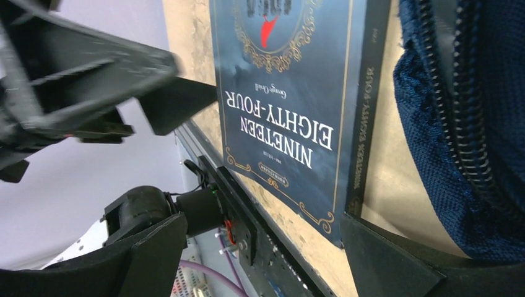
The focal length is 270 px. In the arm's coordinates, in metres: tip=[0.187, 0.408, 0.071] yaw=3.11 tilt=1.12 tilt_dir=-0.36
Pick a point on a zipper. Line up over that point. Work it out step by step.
Zipper: pixel (458, 107)
Where the gripper would land: (327, 196)
Gap right in the picture ≈ 0.056 m
Gap up in the picture ≈ 0.070 m
Picture right, in the arm's axes = (cos(yaw), sin(yaw)) = (cos(3.11), sin(3.11)) = (-1.000, 0.032)
Picture up, in the arm's axes = (-sin(yaw), cos(yaw)) = (-0.032, -1.000)
Move = gap right × picture right + gap up × picture up = 0.056 × (-1.000, 0.032) + 0.070 × (-0.032, -1.000) = (-0.058, -0.068) m
Target = tip + move = (0.187, 0.408) + (-0.058, -0.068) = (0.129, 0.340) m
Length of the move = √((-0.058)² + (-0.068)²) = 0.089 m
Already lined up (within 0.02 m)? 0.089 ≥ 0.02, so no
